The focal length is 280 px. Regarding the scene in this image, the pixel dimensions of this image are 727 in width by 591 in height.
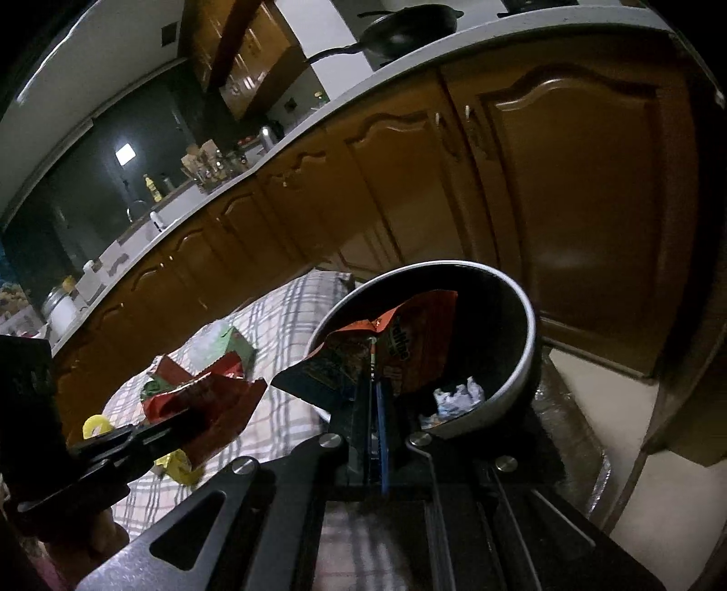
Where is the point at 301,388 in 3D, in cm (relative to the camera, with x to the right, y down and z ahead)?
(-3.1, 3.4, 12.4)

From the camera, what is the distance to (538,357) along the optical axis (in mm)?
182

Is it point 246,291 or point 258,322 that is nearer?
point 258,322

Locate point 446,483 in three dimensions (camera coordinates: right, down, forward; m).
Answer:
(0.020, 0.044, 0.062)

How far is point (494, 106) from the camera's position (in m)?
0.37

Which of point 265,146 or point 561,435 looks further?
point 265,146

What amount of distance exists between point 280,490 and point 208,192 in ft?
6.61

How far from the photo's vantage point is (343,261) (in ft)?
4.34

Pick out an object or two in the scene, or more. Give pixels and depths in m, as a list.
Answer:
- orange snack wrapper (409,346): 0.143 m
- red wrapper (205,400): 0.141 m

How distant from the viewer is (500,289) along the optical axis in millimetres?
239

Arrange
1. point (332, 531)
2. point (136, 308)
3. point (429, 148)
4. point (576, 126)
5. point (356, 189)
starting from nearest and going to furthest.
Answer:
point (332, 531)
point (576, 126)
point (429, 148)
point (356, 189)
point (136, 308)

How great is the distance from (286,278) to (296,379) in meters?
1.63

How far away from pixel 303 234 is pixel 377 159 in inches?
33.63

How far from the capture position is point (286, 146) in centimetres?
94.7

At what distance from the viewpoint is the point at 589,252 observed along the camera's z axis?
16.82 inches

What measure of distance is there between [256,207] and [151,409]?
5.144 ft

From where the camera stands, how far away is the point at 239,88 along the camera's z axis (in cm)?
128.4

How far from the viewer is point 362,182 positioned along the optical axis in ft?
2.63
